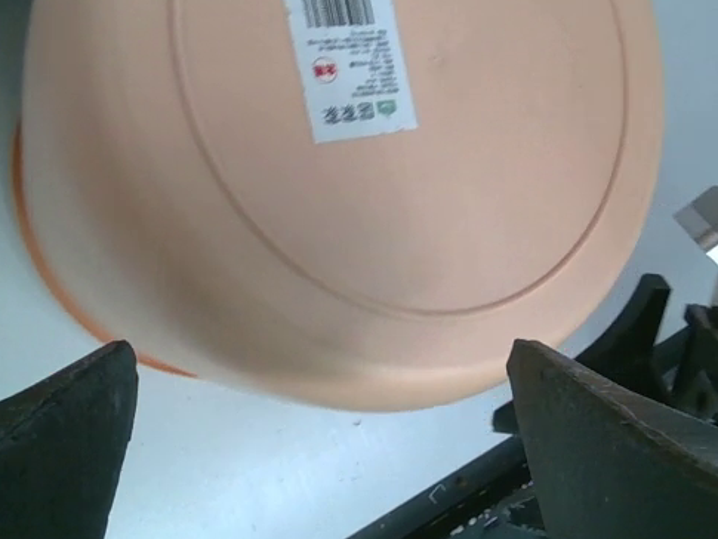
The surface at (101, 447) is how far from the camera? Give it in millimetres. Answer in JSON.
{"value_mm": 122}
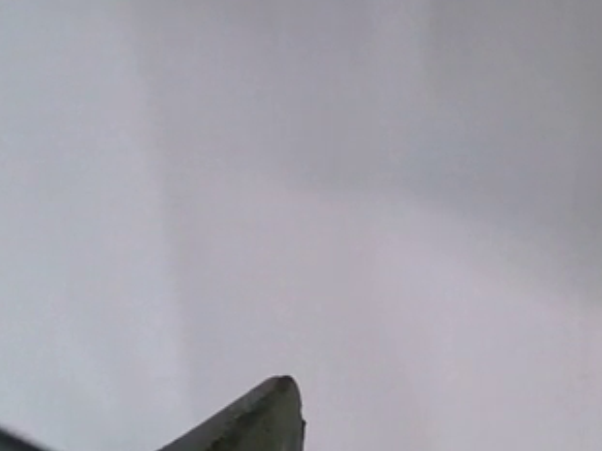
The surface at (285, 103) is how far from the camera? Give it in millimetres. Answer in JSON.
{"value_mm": 212}
